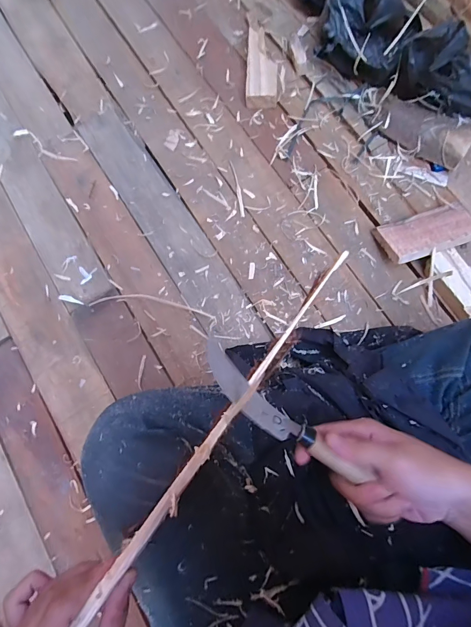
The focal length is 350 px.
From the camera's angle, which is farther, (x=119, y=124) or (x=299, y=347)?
(x=119, y=124)

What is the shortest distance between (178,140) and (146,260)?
25.1 centimetres

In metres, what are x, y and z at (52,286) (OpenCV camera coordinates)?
(-0.330, -0.048, 0.637)

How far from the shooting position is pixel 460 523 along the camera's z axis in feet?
0.951

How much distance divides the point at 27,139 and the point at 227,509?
777 millimetres

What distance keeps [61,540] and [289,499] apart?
0.411 m

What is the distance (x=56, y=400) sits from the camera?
0.599 m

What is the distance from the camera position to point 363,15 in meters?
0.604

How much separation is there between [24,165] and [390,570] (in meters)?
0.868

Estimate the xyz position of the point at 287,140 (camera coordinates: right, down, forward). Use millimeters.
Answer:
(99, -331, 674)

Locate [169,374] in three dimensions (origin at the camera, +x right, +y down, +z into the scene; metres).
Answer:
(-0.110, 0.102, 0.589)

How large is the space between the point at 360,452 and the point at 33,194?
0.722 m

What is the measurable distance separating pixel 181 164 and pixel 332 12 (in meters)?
0.365

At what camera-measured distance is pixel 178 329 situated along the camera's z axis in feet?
1.997

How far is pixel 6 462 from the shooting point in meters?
0.572

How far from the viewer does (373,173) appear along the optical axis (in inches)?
25.61

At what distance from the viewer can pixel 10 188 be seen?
689 millimetres

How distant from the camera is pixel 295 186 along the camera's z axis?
2.139 ft

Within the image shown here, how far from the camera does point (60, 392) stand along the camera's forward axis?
60.0 centimetres

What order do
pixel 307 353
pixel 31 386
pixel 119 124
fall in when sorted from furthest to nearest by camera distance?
pixel 119 124
pixel 31 386
pixel 307 353

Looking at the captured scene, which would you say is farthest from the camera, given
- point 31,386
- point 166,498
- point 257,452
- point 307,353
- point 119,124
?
point 119,124

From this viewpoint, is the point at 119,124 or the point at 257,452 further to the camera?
the point at 119,124
